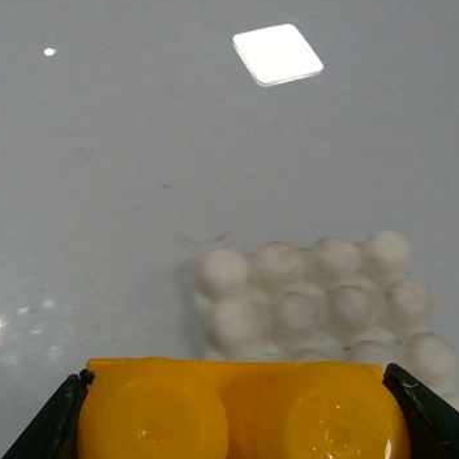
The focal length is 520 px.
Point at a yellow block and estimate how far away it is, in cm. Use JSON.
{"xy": [187, 440], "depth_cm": 8.5}
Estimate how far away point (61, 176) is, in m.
0.345
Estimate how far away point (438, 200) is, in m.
0.346
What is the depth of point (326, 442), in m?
0.084
